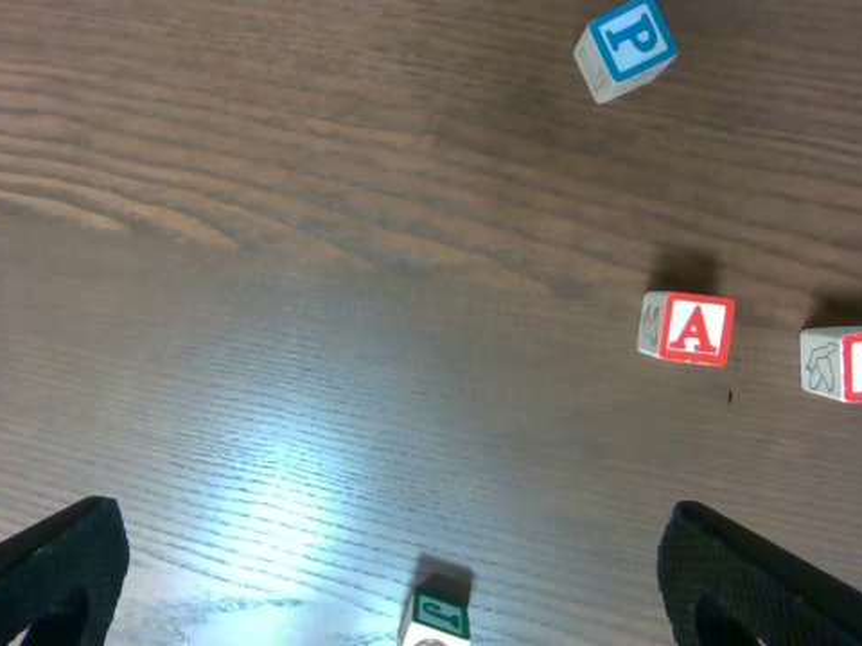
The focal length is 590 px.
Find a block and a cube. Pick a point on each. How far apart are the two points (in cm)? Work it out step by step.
Block: at (627, 47), depth ~ 24.8 cm
Cube: at (688, 320), depth ~ 25.4 cm
Gap in the image plane ~ 12.0 cm
Depth gap = 25.4 - 24.8 = 0.6 cm
Total distance = sqrt(gap in the image plane**2 + depth gap**2) = sqrt(12.0**2 + 0.6**2) = 12.0 cm
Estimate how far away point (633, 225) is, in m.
0.282
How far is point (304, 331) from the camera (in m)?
0.301
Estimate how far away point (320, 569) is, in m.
0.309
